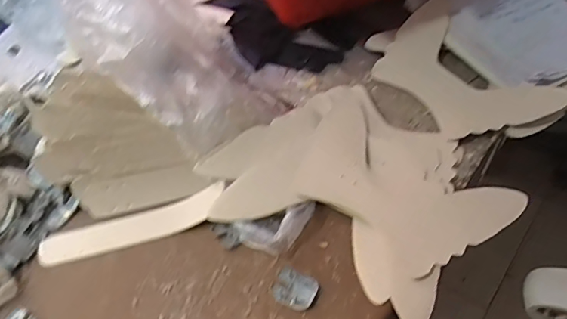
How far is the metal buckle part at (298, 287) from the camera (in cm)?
42.8
